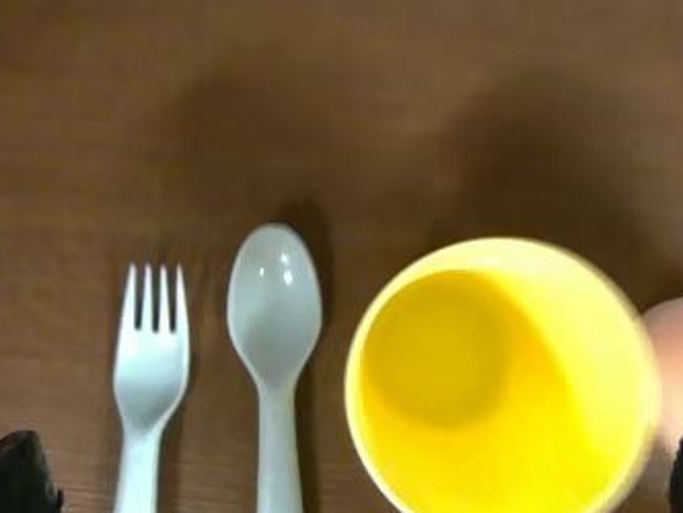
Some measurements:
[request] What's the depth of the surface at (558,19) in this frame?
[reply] 25.6 cm
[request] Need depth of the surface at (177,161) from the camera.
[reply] 24.9 cm
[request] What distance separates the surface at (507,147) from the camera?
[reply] 25.4 cm
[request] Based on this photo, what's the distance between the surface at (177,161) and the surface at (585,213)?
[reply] 15.6 cm
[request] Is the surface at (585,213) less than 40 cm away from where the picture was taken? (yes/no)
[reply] yes
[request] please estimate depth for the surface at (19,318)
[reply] 24.5 cm
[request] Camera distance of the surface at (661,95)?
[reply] 25.7 cm
